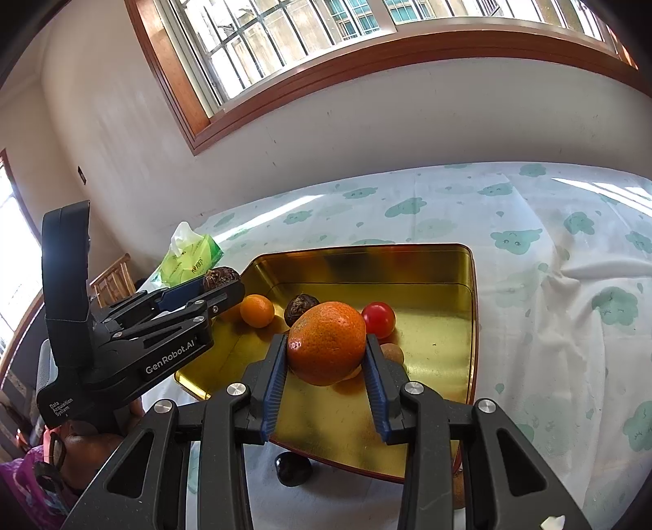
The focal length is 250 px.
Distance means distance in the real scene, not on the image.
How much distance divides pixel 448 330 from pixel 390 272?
0.080 m

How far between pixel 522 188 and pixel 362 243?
0.276 metres

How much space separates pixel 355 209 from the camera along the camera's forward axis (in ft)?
1.327

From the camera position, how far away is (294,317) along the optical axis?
23.5 cm

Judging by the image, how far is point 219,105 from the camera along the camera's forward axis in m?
0.734

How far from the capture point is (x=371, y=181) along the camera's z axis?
0.472m

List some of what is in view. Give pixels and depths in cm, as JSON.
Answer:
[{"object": "dark round fruit", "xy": [292, 470], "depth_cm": 12.8}]

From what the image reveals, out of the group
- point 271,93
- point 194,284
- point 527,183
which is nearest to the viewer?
point 194,284

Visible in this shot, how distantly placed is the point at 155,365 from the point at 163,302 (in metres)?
0.093

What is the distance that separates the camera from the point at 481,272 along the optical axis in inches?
8.48

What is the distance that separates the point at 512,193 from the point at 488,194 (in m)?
0.040

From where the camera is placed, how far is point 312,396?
0.623 feet

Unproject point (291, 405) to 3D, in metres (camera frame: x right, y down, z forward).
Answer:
(-0.028, 0.106, 0.189)

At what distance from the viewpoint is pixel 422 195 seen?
36.3cm

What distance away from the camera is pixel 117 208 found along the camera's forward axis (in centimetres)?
138.3

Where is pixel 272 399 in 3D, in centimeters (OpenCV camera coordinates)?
(-1.9, 4.3, 7.9)

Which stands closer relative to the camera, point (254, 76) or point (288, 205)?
point (288, 205)

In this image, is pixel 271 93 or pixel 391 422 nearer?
pixel 391 422
